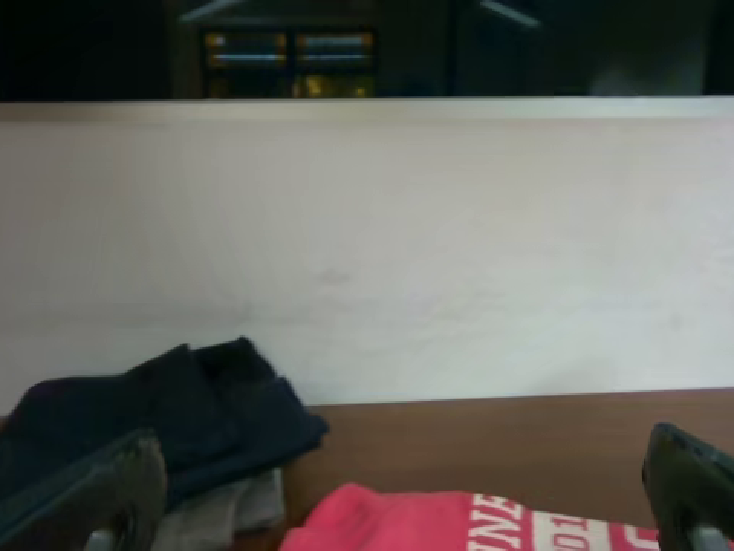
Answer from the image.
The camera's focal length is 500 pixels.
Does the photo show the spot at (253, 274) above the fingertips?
Yes.
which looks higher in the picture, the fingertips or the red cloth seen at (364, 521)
In the picture, the fingertips appear higher than the red cloth seen at (364, 521).
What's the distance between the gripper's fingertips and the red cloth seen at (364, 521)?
352 millimeters from the fingertips.
